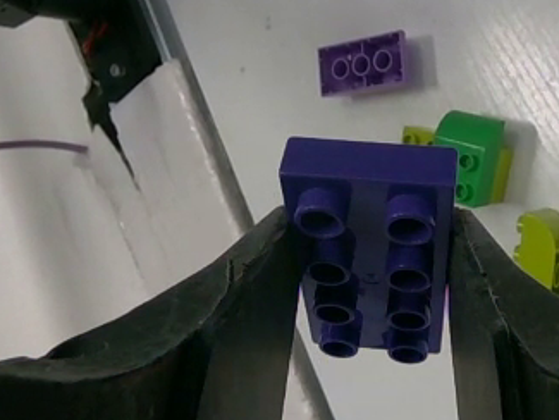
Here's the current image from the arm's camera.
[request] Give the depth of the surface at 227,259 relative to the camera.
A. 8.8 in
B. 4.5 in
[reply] B.
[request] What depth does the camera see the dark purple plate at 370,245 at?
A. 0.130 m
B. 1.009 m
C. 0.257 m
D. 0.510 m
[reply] A.
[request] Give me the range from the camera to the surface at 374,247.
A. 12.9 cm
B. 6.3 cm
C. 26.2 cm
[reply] A.
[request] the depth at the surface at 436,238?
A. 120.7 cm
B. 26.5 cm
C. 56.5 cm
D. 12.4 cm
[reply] D.
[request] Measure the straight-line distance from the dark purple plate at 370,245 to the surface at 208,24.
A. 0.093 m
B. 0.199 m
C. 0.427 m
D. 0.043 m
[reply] C.
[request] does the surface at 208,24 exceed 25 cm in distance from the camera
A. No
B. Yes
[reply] B.
